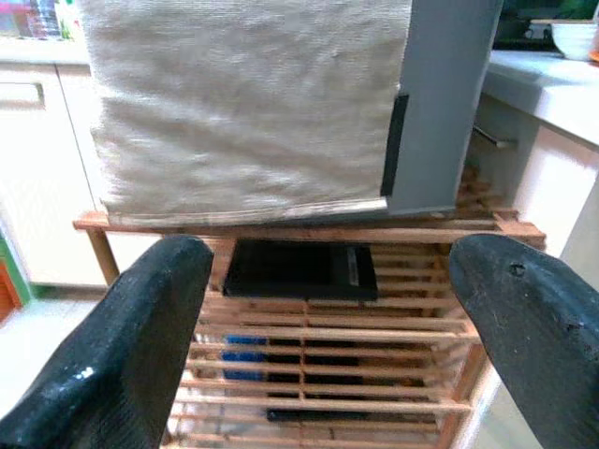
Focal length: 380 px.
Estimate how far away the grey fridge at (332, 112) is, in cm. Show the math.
Actual span ≈ 38.6 cm
Edges: (99, 112), (474, 112)
Span in the image = 474 - 99 = 375 px
Depth = focal length * actual span / span in the image = 380 * 38.6 / 375 = 39.1 cm
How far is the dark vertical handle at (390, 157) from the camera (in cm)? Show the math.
Actual span ≈ 11.2 cm
Edges: (385, 195), (401, 95)
Span in the image = sqrt((401 - 385)^2 + (195 - 95)^2) = 101 px
Depth = focal length * actual span / span in the image = 380 * 11.2 / 101 = 42.1 cm
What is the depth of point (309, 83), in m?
0.366
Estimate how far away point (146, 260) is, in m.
0.078
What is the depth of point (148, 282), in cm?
7.0
